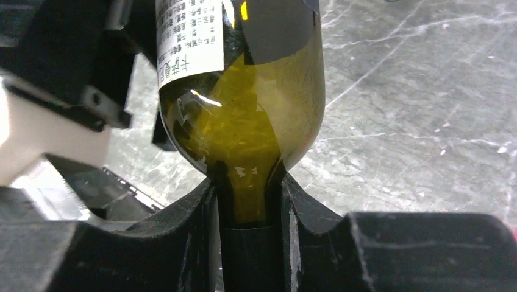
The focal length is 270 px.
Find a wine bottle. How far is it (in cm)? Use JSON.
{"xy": [241, 78], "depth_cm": 9.1}
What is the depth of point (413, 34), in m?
0.394
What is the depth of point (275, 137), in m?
0.098
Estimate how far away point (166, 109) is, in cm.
10.7
